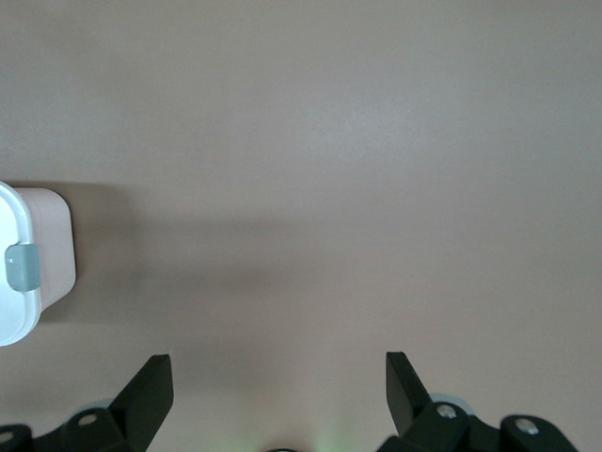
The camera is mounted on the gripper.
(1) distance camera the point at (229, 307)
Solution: around 662 millimetres
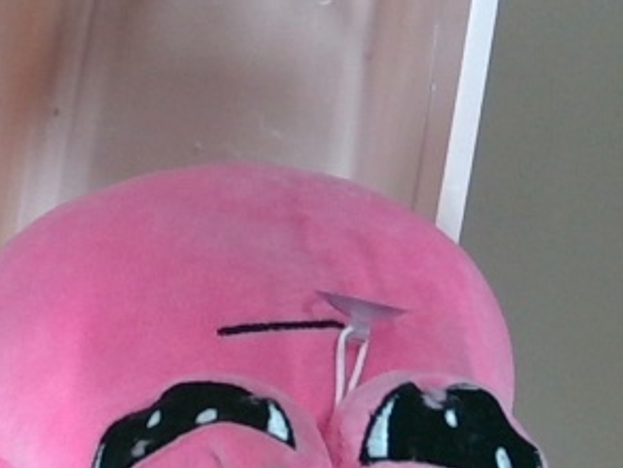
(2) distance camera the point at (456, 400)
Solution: around 176 millimetres
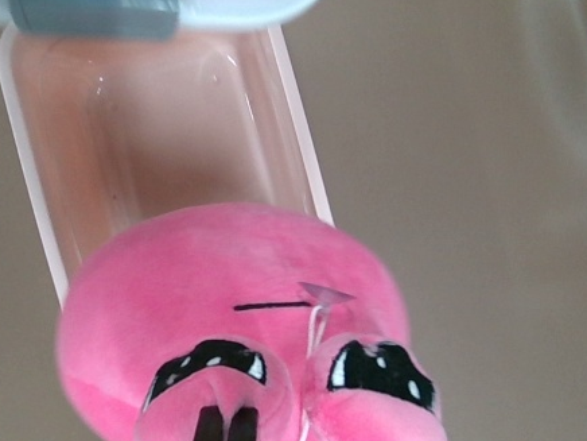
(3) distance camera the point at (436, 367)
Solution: around 592 millimetres
